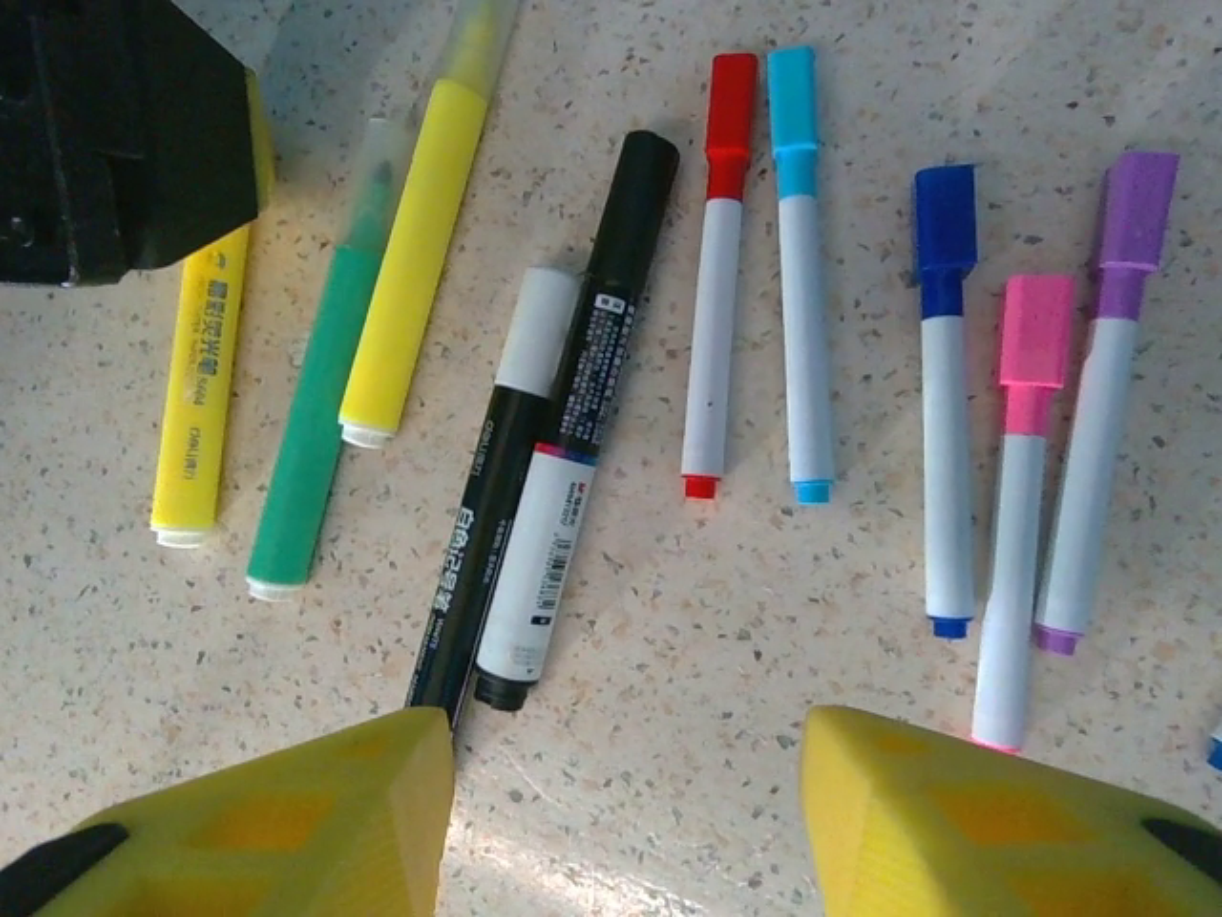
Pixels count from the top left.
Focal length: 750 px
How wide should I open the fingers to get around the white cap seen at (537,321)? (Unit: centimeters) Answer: about 1.4 centimeters
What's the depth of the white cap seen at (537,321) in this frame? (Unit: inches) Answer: about 7.3 inches
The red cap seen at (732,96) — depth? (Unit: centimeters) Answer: about 17.8 centimeters
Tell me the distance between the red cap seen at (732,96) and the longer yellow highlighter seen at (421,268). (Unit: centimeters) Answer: about 8.9 centimeters
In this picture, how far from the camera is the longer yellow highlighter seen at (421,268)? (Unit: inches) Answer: about 7.7 inches
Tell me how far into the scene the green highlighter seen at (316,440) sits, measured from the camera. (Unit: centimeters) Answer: about 20.3 centimeters
